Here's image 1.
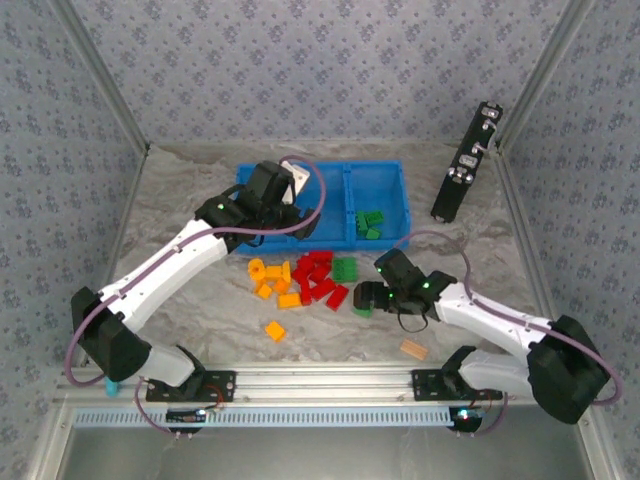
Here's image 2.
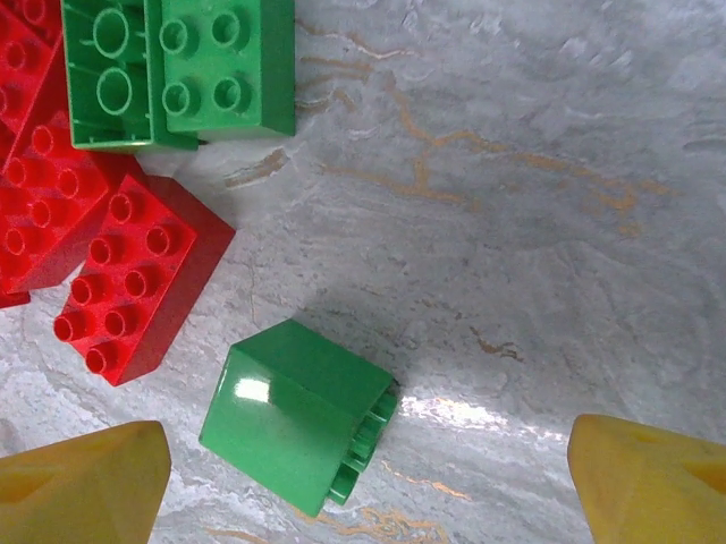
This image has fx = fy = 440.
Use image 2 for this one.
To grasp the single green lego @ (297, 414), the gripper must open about 0.04 meters.
